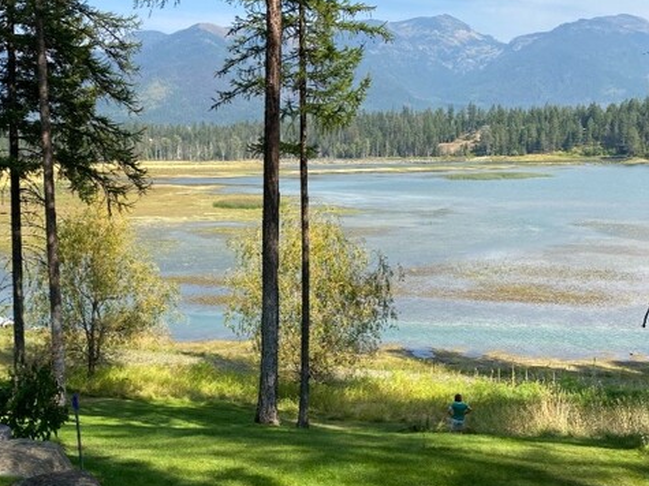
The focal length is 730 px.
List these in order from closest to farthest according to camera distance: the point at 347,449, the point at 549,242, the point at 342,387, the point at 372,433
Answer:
the point at 347,449
the point at 372,433
the point at 342,387
the point at 549,242

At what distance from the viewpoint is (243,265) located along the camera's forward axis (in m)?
28.8

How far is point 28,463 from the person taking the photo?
9476 mm

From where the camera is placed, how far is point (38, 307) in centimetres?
2772

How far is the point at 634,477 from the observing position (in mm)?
11545

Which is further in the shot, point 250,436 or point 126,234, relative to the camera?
point 126,234

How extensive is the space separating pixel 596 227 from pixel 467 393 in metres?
55.5

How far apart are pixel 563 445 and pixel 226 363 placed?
20.6 m

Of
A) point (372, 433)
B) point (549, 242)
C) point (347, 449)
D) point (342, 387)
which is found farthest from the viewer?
point (549, 242)

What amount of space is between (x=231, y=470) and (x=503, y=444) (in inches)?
209

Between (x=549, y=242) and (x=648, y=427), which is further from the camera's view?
(x=549, y=242)

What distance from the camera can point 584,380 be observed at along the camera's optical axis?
101 ft

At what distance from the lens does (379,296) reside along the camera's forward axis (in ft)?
91.1

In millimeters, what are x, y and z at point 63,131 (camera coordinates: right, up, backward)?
(-6939, 2960, -19139)

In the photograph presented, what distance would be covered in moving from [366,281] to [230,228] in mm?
47547

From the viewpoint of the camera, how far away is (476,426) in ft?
61.6

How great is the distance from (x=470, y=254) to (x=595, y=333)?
69.2 ft

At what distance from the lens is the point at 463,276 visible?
175ft

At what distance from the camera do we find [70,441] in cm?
1326

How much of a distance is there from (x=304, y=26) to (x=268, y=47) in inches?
92.9

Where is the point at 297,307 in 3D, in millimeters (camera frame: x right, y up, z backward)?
(-1027, -2413, -27344)

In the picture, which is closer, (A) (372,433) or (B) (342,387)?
(A) (372,433)

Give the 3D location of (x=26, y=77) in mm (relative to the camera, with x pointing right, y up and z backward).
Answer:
(-8045, 4484, -19366)
